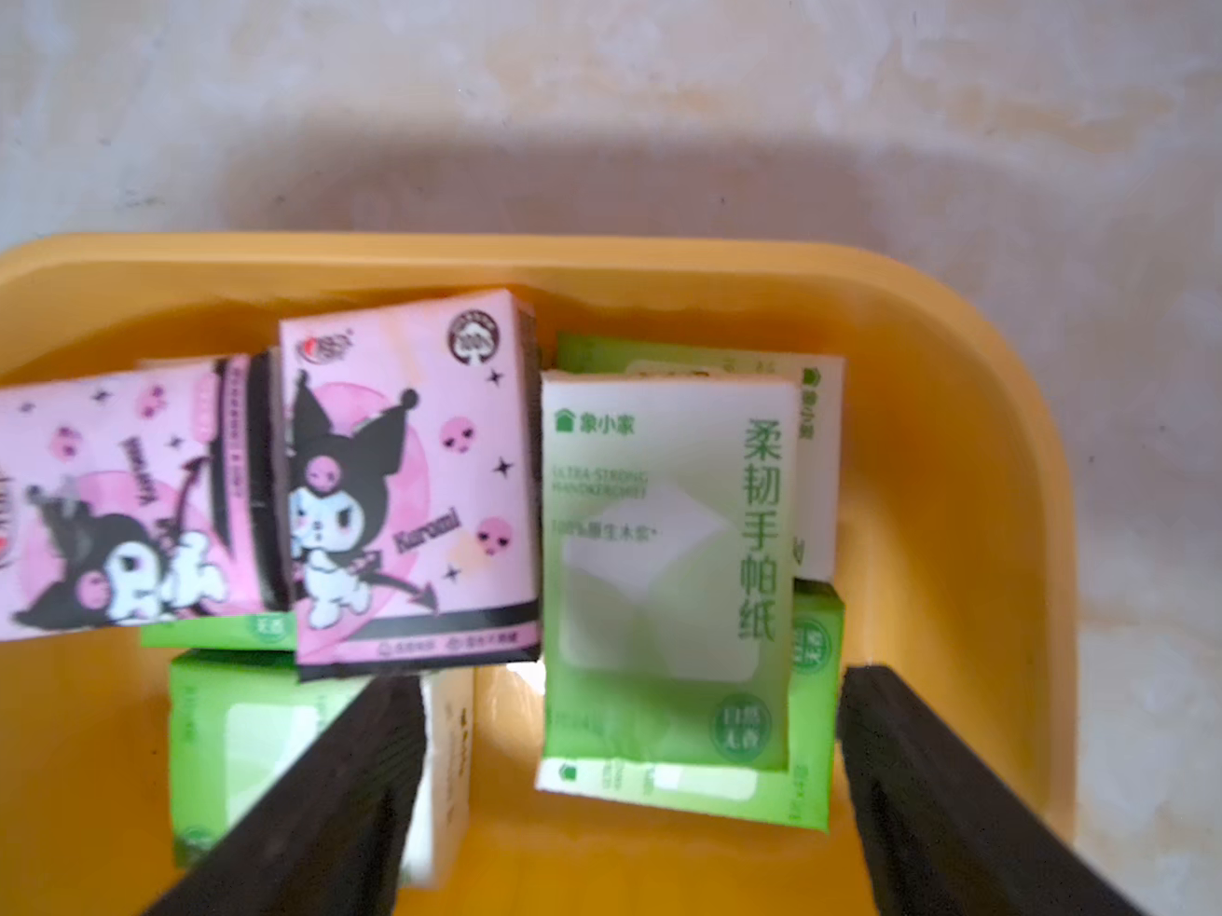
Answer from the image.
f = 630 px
Question: What depth would a depth sensor at the camera report for the pink pack seen at (409, 387)?
Answer: 0.131 m

Question: Does the green pack seen at (670, 476) measure less than 0.08 m from side to side? Return a boolean.
Answer: True

Question: Need depth of the green pack seen at (670, 476) from the camera.
Answer: 0.123 m

Question: The shallow yellow-orange plastic storage box is how far from the camera?
Answer: 0.149 m

